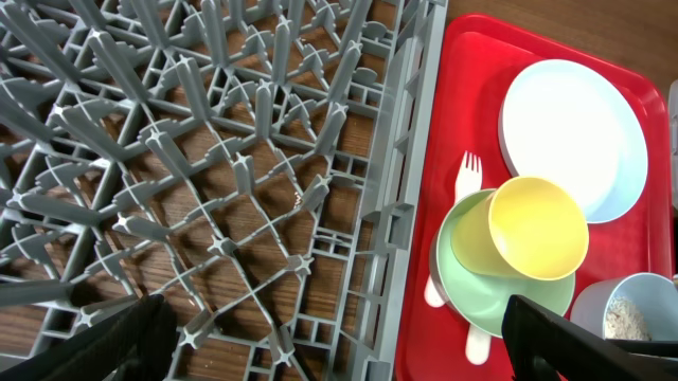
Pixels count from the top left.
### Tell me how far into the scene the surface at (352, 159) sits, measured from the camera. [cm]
roughly 30.7 centimeters

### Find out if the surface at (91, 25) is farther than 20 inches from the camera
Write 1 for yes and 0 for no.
0

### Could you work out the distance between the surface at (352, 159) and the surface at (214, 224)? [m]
roughly 0.128 meters

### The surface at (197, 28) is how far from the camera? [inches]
roughly 11.7 inches

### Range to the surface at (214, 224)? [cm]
roughly 27.0 centimeters

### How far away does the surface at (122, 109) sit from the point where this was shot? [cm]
roughly 27.5 centimeters

